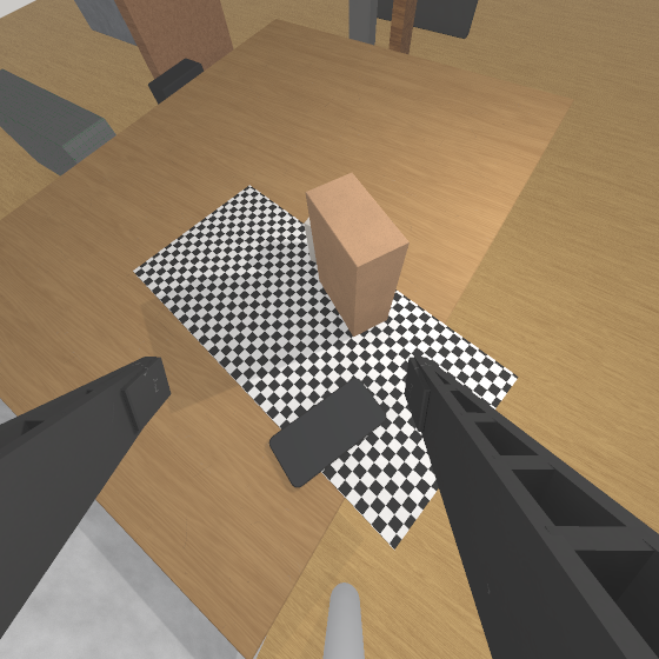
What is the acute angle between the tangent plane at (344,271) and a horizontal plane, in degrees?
90°
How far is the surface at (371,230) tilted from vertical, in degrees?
90°
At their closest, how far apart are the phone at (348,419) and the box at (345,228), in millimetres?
69mm
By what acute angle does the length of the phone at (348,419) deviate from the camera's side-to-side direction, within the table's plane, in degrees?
35°
